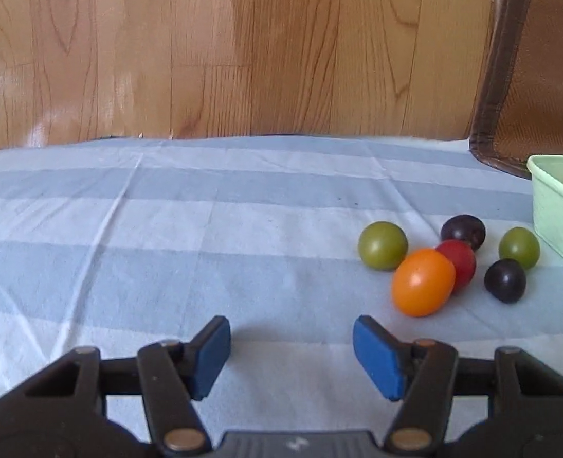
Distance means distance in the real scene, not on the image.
How far does the spot at pixel (422, 278) sit from the spot at pixel (15, 64)? Answer in a sentence. -> That's roughly 19.1 inches.
For this image, determine the depth of the spot at pixel (167, 416). Tell me briefly. -> Approximately 2.6 inches.
I want to know how far the spot at pixel (464, 403) is from the camera. Answer in a sentence. -> The camera is 5.3 inches from the spot at pixel (464, 403).
What's the distance to the spot at pixel (221, 180) from the camera position? Answer in a sentence. -> The depth is 11.8 inches.
